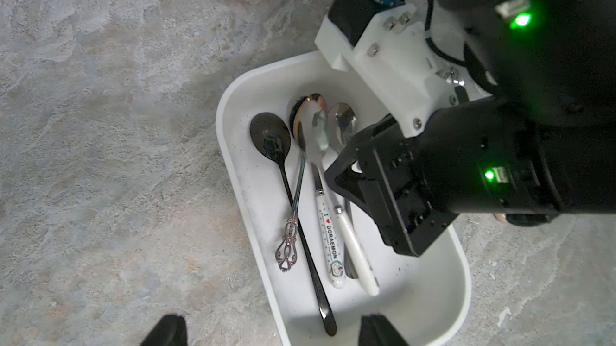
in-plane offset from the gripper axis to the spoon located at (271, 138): left: 0.1 in, then down: 1.6 in
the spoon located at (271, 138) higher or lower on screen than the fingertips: higher
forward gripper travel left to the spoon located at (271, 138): 8.8 in
